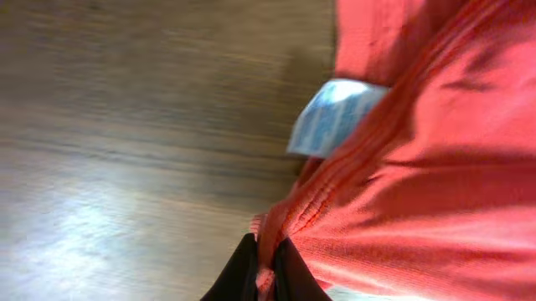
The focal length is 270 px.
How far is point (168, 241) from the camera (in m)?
0.139
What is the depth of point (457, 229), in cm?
12.4
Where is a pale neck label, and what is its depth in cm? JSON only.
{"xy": [336, 117], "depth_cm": 11.7}
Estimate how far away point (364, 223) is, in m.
0.124
